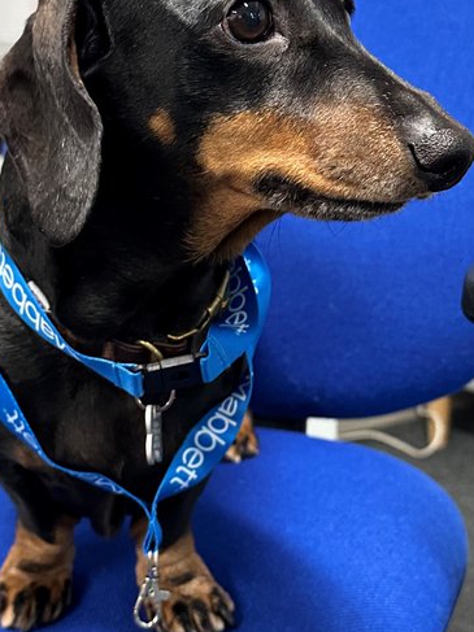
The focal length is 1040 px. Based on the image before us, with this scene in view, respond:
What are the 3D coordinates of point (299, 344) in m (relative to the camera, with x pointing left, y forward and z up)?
(-0.06, 0.93, -0.03)

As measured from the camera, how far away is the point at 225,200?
62cm

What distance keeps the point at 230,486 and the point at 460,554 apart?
7.3 inches

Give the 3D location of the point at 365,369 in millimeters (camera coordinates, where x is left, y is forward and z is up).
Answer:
(-113, 913, -47)

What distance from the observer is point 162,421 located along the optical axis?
662 millimetres

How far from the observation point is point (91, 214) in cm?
63

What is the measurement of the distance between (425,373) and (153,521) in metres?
0.35

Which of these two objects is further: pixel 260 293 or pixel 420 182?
pixel 260 293

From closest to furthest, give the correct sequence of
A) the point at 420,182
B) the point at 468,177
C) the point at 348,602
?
the point at 420,182
the point at 348,602
the point at 468,177

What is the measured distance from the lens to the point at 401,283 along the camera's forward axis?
888 millimetres

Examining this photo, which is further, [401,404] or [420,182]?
[401,404]

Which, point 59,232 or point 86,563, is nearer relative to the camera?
point 59,232

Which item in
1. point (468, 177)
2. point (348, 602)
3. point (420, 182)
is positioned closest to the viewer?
point (420, 182)

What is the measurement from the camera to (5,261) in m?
0.66

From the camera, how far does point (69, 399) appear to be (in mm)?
655

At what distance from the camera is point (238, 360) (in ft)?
2.29

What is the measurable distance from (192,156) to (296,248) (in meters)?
0.32

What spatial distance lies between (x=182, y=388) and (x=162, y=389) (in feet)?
0.05

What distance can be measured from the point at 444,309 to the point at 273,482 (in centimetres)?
21

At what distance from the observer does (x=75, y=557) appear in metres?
0.75

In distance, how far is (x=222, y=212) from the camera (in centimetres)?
62

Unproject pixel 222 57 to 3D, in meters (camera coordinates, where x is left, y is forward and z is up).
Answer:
(0.01, 0.61, 0.15)

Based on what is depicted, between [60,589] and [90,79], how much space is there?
32 cm
